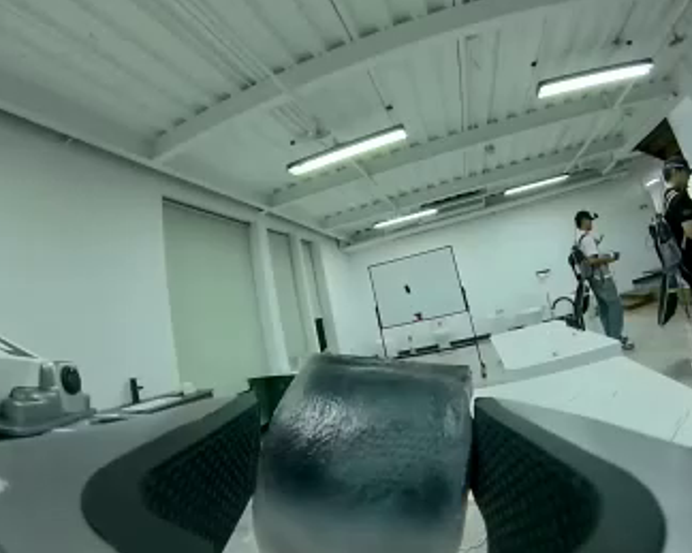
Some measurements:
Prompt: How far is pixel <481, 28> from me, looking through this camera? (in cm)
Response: 162.4 cm

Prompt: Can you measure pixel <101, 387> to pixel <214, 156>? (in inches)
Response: 92.2 in

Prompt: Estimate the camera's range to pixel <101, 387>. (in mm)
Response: 1995 mm

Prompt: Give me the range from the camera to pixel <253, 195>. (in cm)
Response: 404.0 cm

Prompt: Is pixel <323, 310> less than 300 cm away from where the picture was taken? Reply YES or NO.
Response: NO

